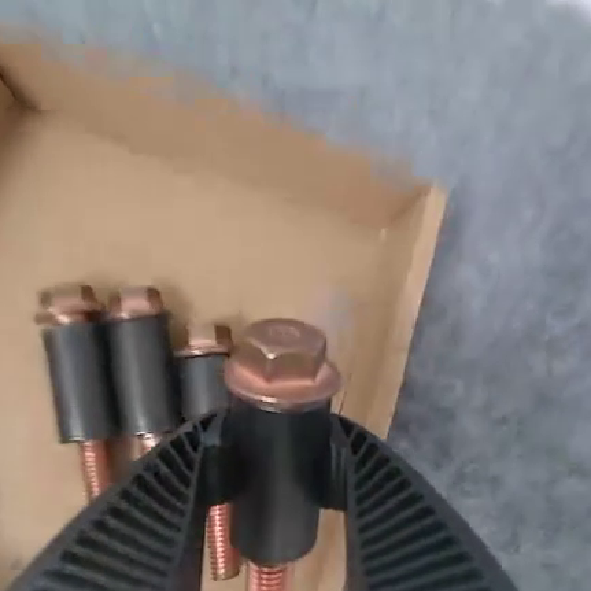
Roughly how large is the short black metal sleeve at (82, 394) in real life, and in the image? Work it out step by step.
Real size ≈ 3.4 cm
Edge pixels: (71, 324), (90, 439)
Apparent size = √((90 − 71)² + (439 − 324)²) = 117 px
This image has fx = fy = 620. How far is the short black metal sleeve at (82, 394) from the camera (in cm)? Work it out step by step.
Depth = focal length × real size ÷ apparent size = 620 × 3.4 ÷ 117 = 18.0 cm
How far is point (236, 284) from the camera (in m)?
0.21
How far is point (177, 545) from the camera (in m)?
0.09
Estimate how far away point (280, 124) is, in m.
0.19
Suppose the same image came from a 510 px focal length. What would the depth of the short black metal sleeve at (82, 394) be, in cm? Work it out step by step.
Depth = focal length × real size ÷ apparent size = 510 × 3.4 ÷ 117 = 14.8 cm
